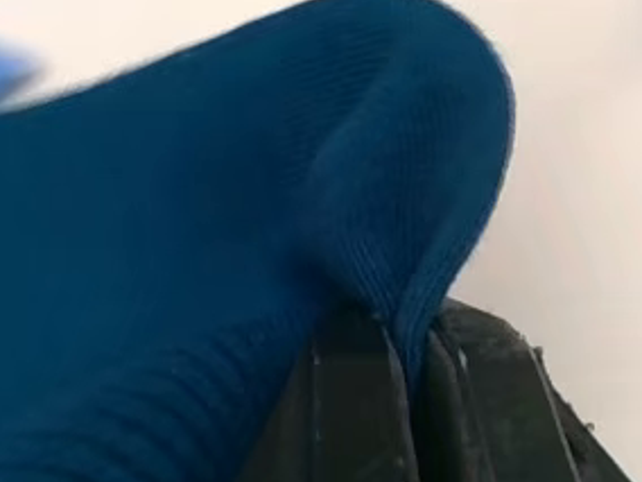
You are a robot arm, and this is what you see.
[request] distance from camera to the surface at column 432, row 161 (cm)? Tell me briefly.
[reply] The surface at column 432, row 161 appears at a camera distance of 9.3 cm.
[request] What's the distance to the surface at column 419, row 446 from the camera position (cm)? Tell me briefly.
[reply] In this image, the depth of the surface at column 419, row 446 is roughly 7.3 cm.
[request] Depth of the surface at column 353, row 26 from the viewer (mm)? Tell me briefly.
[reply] The surface at column 353, row 26 lies at roughly 107 mm from the camera.
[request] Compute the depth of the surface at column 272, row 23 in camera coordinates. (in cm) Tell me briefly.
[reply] Measured from the camera, the surface at column 272, row 23 is 11.5 cm away.
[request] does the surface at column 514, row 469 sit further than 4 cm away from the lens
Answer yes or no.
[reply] yes
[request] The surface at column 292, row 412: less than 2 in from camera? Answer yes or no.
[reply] no
